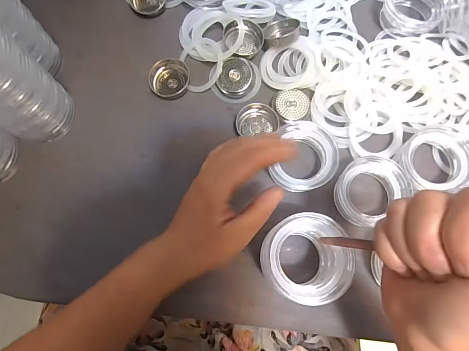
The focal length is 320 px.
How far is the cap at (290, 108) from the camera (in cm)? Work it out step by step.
Edges: (271, 106), (310, 106)
Actual size ~ 4.2 cm
Size in pixels = 310 - 271 = 39 px
Depth = focal length * actual size / size in pixels = 320 * 4.2 / 39 = 34.5 cm
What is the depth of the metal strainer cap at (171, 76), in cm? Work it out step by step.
Edges: (148, 79), (189, 79)
Actual size ~ 4.6 cm
Size in pixels = 189 - 148 = 41 px
Depth = focal length * actual size / size in pixels = 320 * 4.6 / 41 = 35.9 cm
